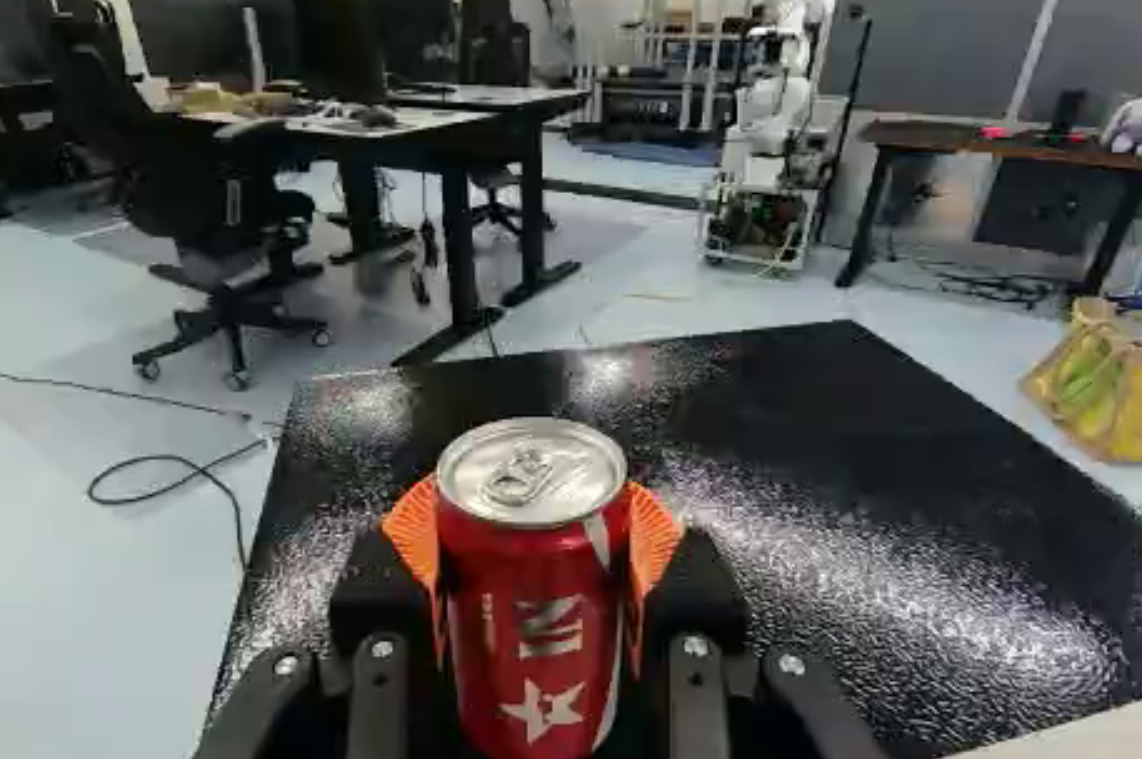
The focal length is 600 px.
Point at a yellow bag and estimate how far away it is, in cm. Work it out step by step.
Position in the image: (1118, 385)
Opposite edges: (1082, 449), (1140, 330)
Size in pixels = √((1140 − 1082)² + (449 − 330)²) = 132 px
Actual size ≈ 36.4 cm
Depth = focal length × actual size ÷ size in pixels = 600 × 36.4 ÷ 132 = 165.5 cm
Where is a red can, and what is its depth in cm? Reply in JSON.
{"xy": [533, 645], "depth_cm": 17.1}
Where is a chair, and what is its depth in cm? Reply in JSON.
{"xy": [198, 193], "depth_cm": 167.1}
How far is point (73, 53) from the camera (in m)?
1.474
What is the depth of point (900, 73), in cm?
274.9
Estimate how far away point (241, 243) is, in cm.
180.3
